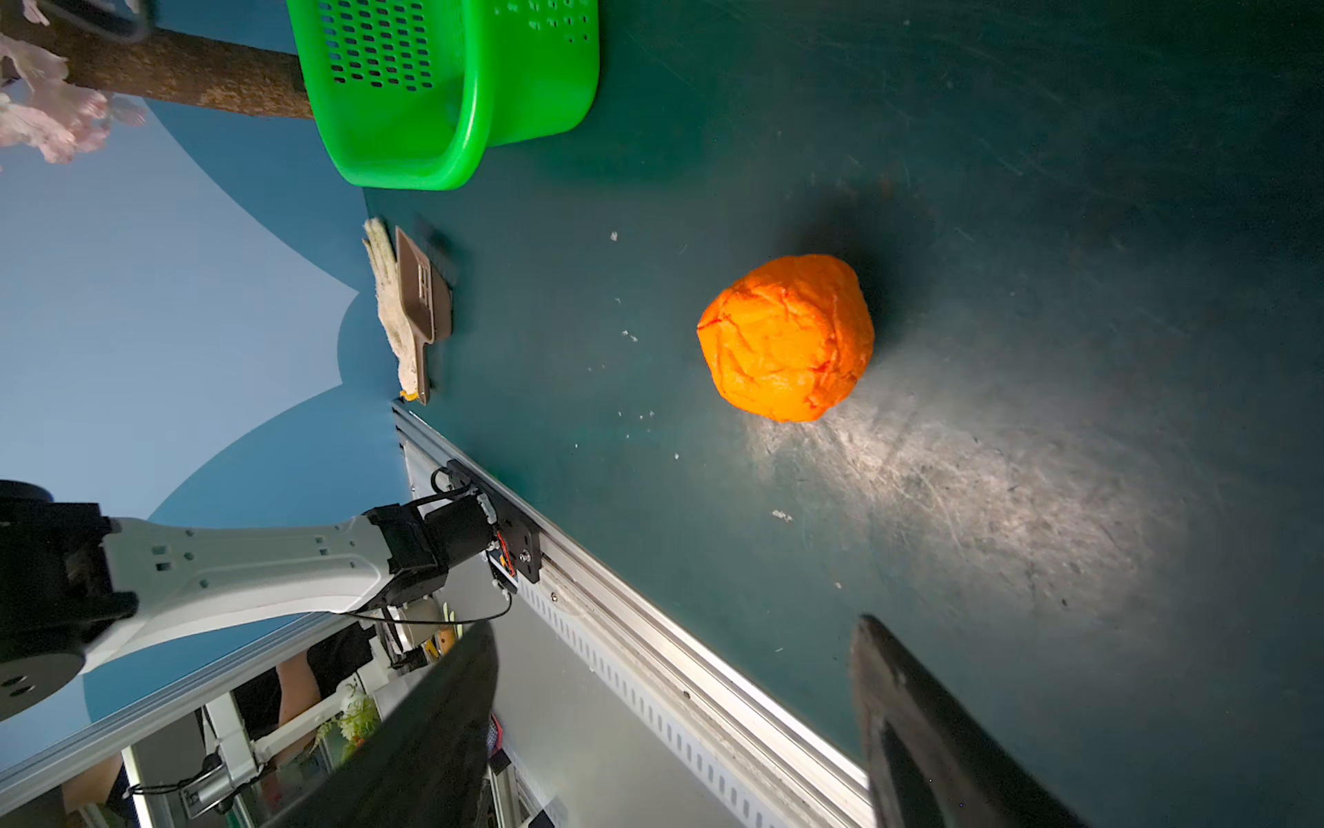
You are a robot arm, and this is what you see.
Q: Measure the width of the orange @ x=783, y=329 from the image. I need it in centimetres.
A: 6.2 cm
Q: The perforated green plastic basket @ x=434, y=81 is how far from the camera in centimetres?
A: 37.3 cm
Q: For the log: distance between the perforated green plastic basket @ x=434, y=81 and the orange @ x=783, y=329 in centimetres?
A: 37.1 cm
